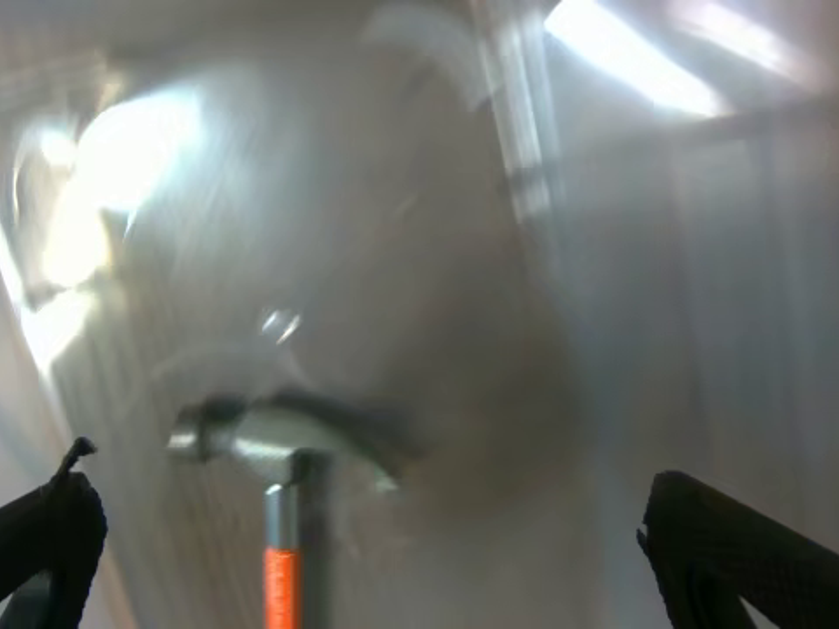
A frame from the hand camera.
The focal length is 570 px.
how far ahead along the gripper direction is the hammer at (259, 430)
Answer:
75 millimeters.
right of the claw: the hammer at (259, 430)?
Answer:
No.
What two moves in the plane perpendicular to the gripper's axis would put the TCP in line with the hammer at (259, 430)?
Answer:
Left: 35 millimeters, down: 37 millimeters.
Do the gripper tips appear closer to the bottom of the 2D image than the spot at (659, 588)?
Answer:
No.
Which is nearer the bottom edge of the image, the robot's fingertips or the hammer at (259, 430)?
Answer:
The robot's fingertips.
